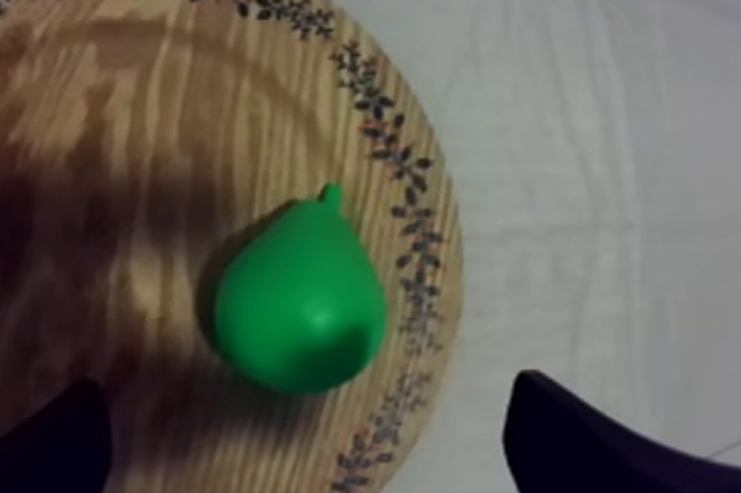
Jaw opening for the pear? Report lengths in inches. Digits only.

2.9

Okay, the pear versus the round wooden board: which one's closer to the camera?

pear

